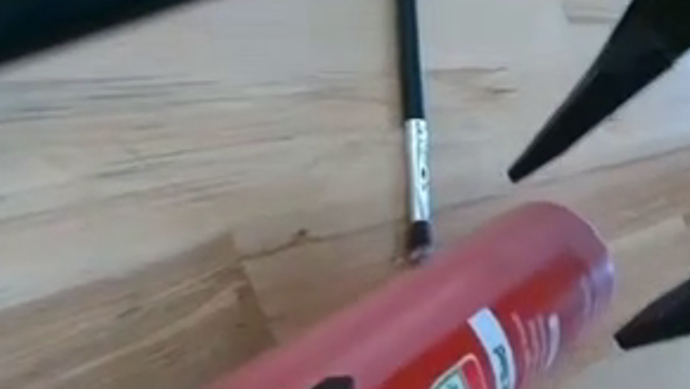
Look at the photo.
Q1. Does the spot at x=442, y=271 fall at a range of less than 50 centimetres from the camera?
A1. Yes.

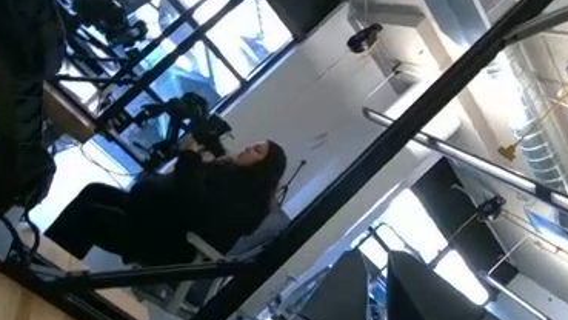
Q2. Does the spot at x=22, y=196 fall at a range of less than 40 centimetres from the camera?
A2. No.

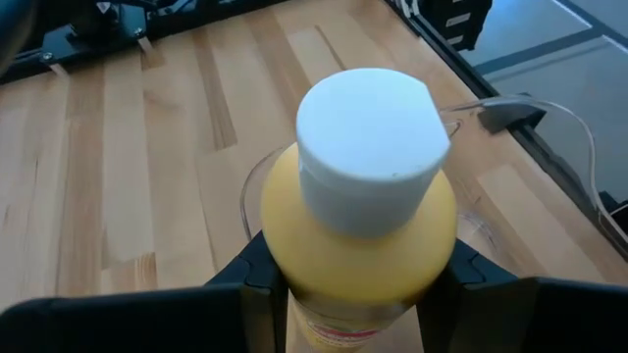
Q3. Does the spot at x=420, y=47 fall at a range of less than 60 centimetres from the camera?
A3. Yes.

